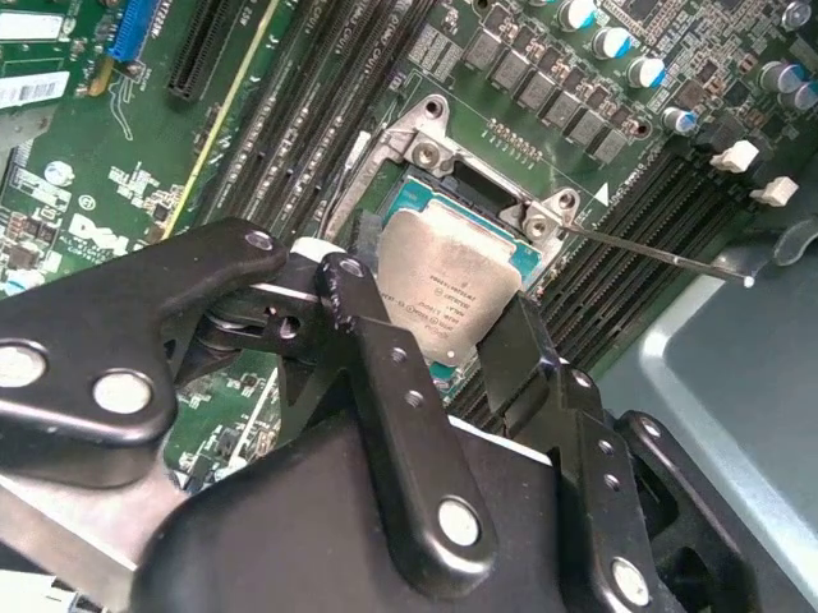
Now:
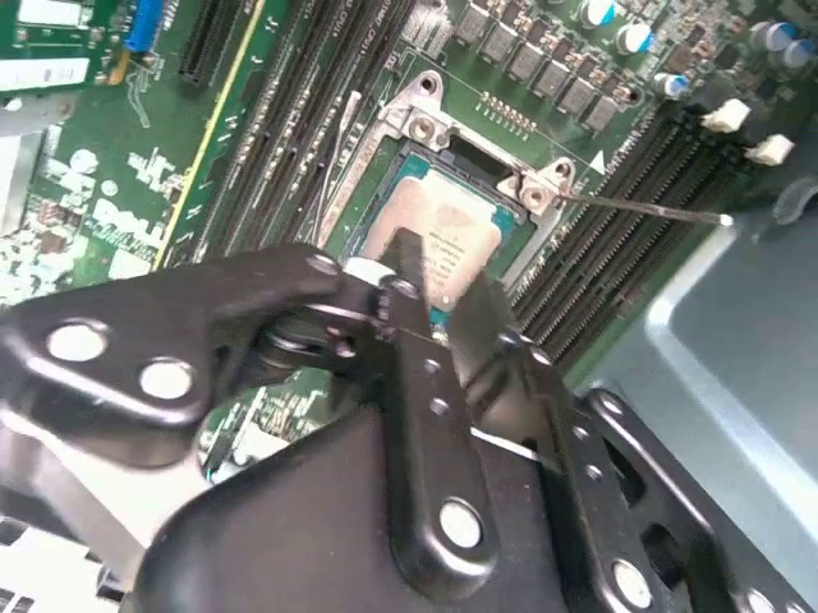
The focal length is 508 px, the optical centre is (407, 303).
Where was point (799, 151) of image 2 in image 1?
[801, 192]
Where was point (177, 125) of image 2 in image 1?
[163, 139]
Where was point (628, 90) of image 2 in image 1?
[637, 122]
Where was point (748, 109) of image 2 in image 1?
[756, 150]
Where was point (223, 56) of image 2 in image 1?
[216, 69]
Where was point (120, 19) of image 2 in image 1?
[105, 28]
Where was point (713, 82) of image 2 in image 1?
[724, 122]
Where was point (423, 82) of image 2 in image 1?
[428, 105]
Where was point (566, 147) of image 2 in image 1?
[572, 178]
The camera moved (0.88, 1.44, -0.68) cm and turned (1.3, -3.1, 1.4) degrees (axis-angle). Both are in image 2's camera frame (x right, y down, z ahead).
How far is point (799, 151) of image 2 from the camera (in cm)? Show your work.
In image 1: (801, 192)
Lens distortion: small
With the camera's turn undone = (801, 192) rotated by (-1.3, 3.1, -1.4) degrees = (842, 189)
Shift in x = 842 − 799 = 43 px
Pixels from centre = 842 − 407 = 435 px
Depth = (focal length × move right − pixels from centre × move ahead) / shift = (508 × 0.88 − 435 × (-0.68)) / 43 = (447.04 − (-295.8)) / 43 = 742.84 / 43 = 17.3 cm
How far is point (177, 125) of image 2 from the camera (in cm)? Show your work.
In image 1: (163, 139)
Lens distortion: small
With the camera's turn undone = (163, 139) rotated by (-1.3, 3.1, -1.4) degrees = (194, 161)
Shift in y = 161 − 125 = 36 px
Pixels from centre = 161 − 303 = -142 px
Depth = (focal length × move down − pixels from centre × move ahead) / shift = (508 × 1.44 − (-142) × (-0.68)) / 36 = (731.52 − 96.56) / 36 = 634.96 / 36 = 17.6 cm
